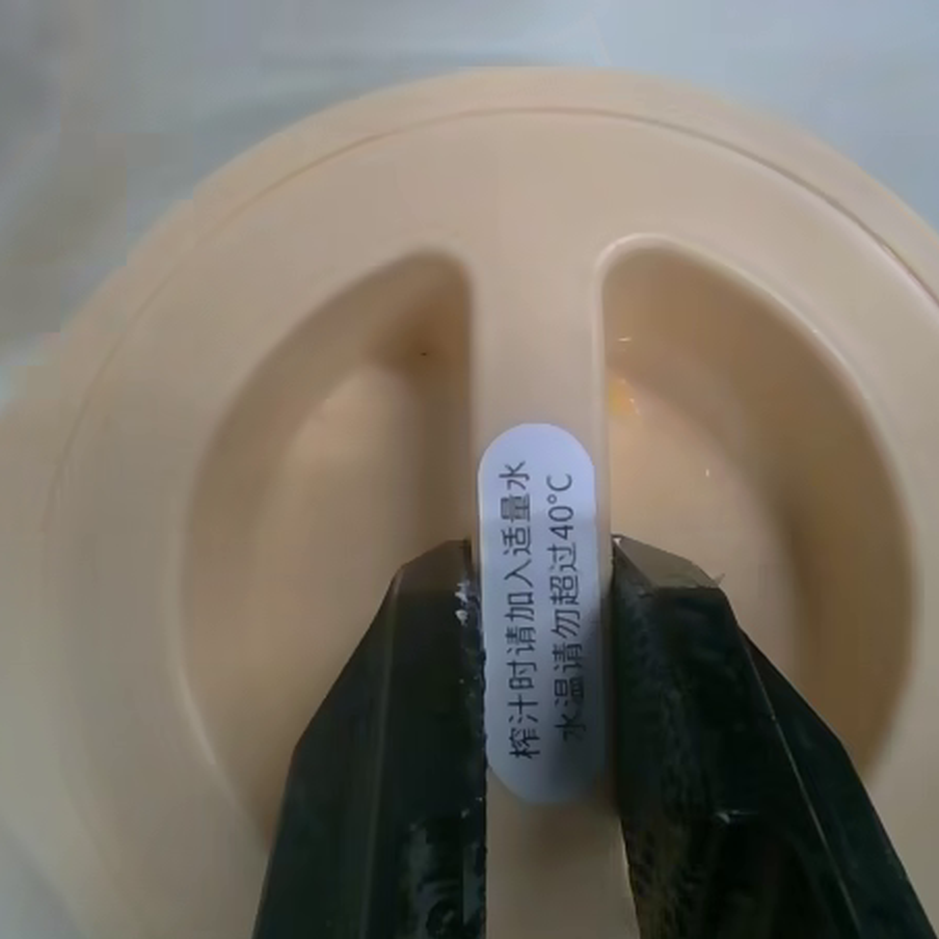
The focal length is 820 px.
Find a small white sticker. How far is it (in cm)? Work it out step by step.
Position in the image: (534, 472)
Opposite edges: (536, 424), (547, 802)
Size in pixels = √((547 − 536)² + (802 − 424)²) = 378 px
Actual size ≈ 4.1 cm
Distance = focal length × actual size / size in pixels = 820 × 4.1 / 378 = 8.9 cm
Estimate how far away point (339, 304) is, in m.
0.102
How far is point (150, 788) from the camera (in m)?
0.090
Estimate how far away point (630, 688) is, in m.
0.080
